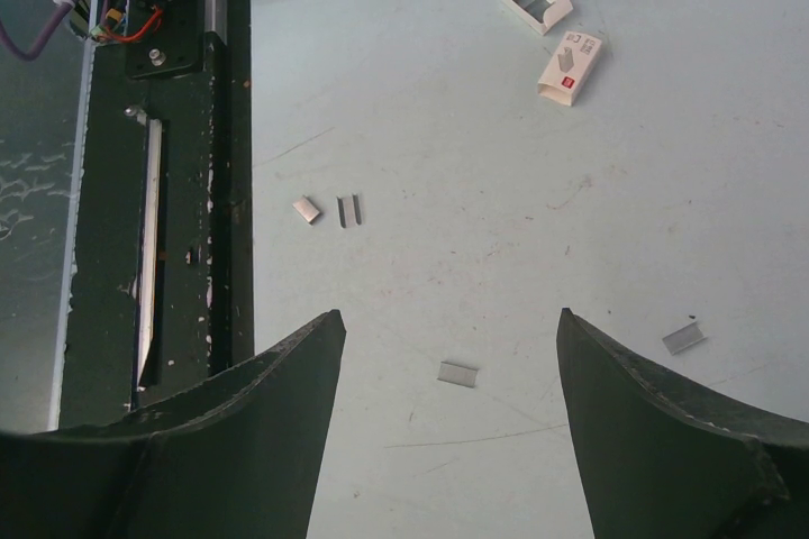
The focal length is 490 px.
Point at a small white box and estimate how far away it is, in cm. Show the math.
Pixel: (563, 78)
Edges: (551, 99), (586, 35)
Span in pixels = √((586 - 551)² + (99 - 35)²) = 73 px
Real span ≈ 5.7 cm
Depth = focal length · real span / span in pixels = 490 · 5.7 / 73 = 38.3 cm
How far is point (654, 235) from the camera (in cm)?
35.3
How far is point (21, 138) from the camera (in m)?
0.435
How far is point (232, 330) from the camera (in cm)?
37.9
